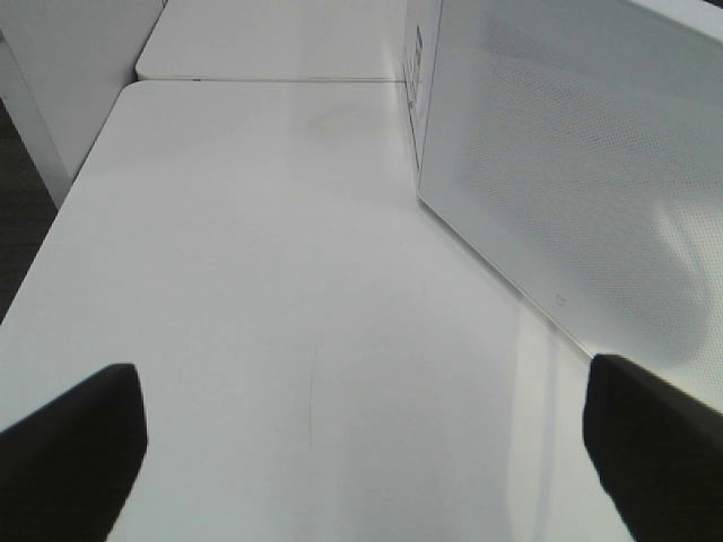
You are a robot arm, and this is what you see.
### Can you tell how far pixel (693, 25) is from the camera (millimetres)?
around 285 millimetres

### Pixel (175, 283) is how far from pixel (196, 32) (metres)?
around 0.491 metres

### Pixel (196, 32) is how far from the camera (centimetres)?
around 83.1 centimetres

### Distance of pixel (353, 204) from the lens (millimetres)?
around 572 millimetres

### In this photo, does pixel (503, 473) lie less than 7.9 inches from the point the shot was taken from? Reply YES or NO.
NO

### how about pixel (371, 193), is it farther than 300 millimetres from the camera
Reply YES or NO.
YES

